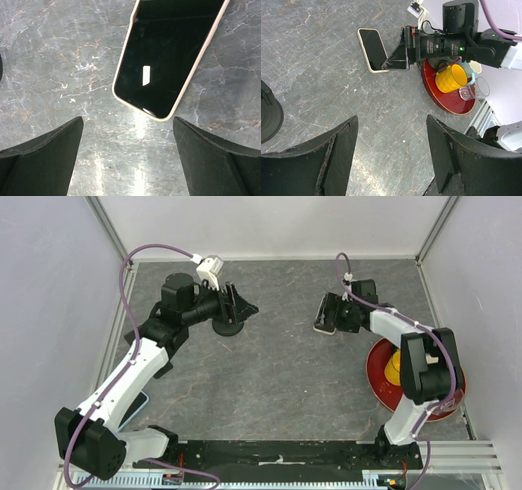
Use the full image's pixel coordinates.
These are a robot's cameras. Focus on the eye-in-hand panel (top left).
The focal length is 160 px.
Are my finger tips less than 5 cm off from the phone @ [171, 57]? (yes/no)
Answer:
No.
